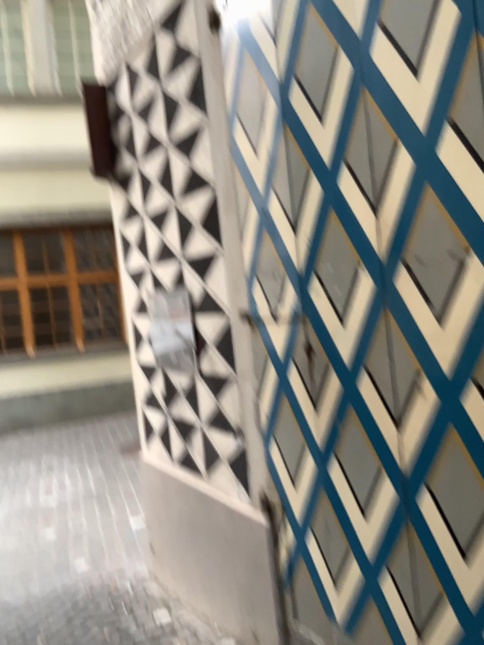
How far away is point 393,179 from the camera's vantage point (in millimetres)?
1558

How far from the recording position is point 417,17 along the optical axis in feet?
4.68

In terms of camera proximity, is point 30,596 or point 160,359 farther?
point 30,596

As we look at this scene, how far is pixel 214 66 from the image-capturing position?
2.30 m

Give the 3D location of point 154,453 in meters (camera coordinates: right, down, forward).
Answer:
(-0.48, 0.72, 3.27)

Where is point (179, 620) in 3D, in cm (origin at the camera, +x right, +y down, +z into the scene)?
(-32, 152, 301)

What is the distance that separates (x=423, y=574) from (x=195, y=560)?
5.35 feet

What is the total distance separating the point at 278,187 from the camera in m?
2.01

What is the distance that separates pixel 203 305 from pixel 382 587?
1.35 m

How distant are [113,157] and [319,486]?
2312 millimetres

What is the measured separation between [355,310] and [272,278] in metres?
0.44

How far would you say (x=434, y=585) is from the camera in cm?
160

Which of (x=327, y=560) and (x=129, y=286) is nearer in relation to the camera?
(x=327, y=560)

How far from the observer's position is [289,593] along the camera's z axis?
2.25 m

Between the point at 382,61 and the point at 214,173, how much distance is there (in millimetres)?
991

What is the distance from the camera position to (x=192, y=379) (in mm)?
2828

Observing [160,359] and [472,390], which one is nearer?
[472,390]

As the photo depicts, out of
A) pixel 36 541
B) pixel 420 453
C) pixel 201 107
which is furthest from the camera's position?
pixel 36 541

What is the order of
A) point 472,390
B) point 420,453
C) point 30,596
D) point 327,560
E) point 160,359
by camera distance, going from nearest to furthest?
point 472,390
point 420,453
point 327,560
point 160,359
point 30,596

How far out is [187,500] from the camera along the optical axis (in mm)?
2981

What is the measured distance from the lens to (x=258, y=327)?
2246 mm

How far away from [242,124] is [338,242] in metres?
0.68

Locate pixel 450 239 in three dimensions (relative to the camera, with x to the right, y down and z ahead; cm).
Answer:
(50, -20, 141)
